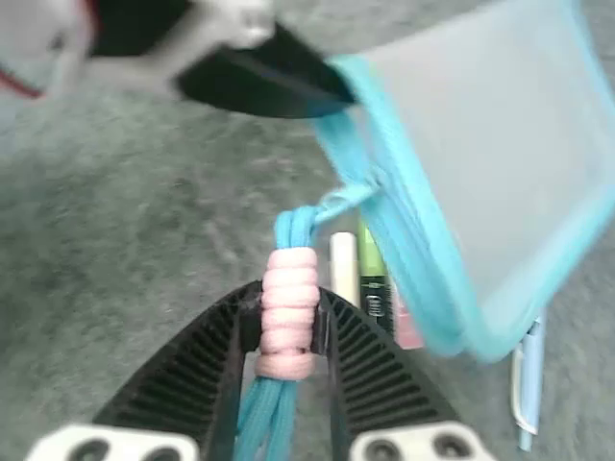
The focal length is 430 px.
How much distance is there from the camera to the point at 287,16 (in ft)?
0.831

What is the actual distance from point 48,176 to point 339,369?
19.5cm

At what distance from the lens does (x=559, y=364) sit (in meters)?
0.257

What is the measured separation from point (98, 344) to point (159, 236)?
0.196 ft

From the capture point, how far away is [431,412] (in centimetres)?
8.4

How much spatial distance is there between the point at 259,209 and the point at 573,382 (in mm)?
210

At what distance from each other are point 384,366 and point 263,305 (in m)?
0.040

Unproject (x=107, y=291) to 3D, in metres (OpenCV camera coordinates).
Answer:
(-0.105, 0.030, 0.218)

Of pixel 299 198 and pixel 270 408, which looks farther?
pixel 299 198

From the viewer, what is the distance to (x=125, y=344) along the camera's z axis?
0.216 meters

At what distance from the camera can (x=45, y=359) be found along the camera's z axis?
0.210 metres

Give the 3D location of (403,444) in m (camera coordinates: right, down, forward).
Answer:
(0.015, 0.037, 0.076)

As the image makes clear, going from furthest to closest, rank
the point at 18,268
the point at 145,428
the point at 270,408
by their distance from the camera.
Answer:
the point at 18,268 → the point at 270,408 → the point at 145,428

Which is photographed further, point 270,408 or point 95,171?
point 95,171

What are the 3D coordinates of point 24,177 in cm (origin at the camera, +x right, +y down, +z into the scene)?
(-14.6, -2.7, 21.7)

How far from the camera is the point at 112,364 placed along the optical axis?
0.702 ft

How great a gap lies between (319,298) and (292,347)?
0.64 inches

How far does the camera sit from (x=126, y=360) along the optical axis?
215 mm

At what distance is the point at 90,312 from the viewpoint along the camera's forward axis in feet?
0.707

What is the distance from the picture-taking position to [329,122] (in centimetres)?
16.7

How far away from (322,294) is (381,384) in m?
0.040

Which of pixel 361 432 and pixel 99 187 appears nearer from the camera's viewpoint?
pixel 361 432

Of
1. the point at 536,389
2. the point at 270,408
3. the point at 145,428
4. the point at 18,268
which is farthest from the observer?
the point at 536,389
